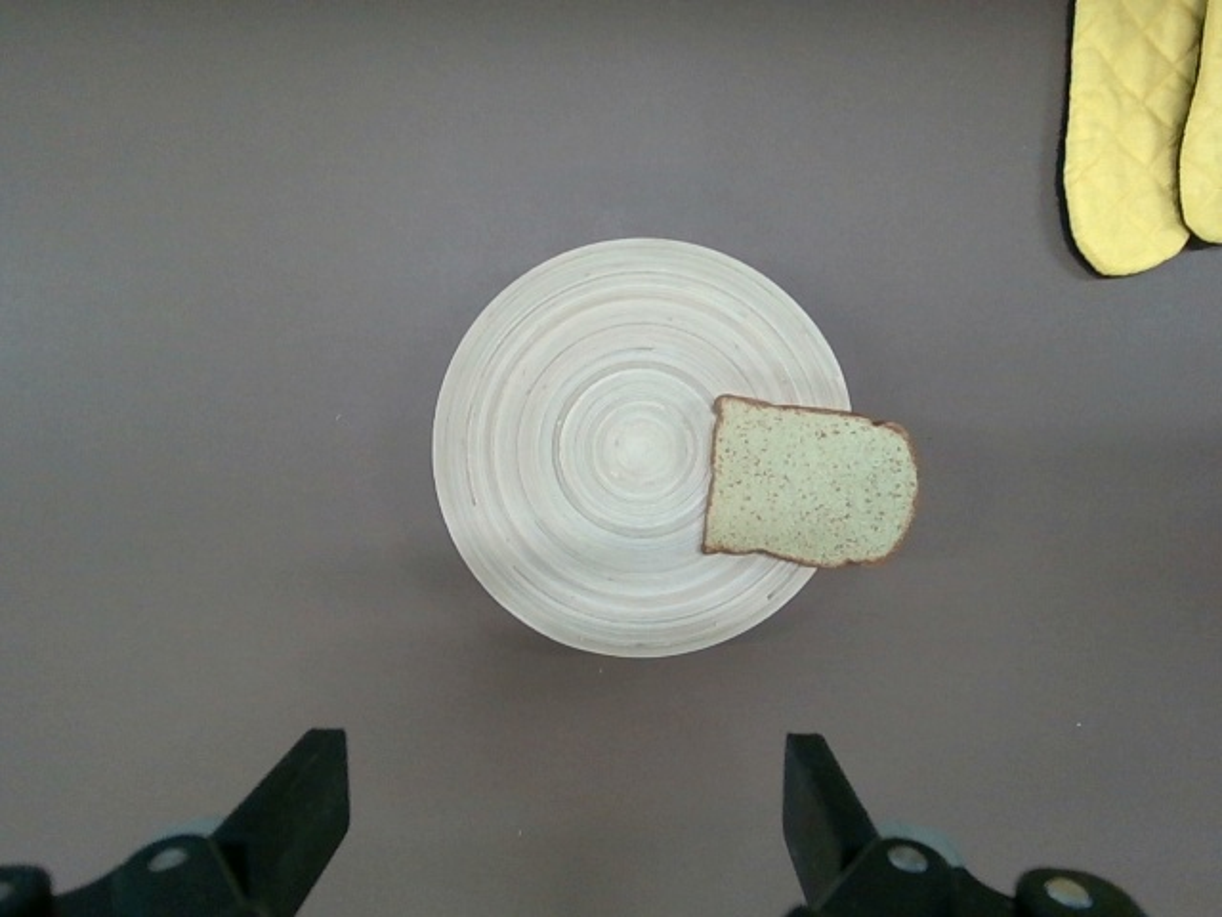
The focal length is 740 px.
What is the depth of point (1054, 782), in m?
0.59
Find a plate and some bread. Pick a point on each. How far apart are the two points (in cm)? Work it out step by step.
Plate: at (583, 383), depth ≈ 54.4 cm
Bread: at (812, 488), depth ≈ 51.2 cm
Offset in the image plane ≈ 17.7 cm
Depth offset = 54.4 − 51.2 = 3.2 cm
Straight-line distance = √(offset in the image plane² + depth offset²) = √(17.7² + 3.2²) = 18.0 cm
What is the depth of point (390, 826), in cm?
58.5
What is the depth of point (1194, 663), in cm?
57.8
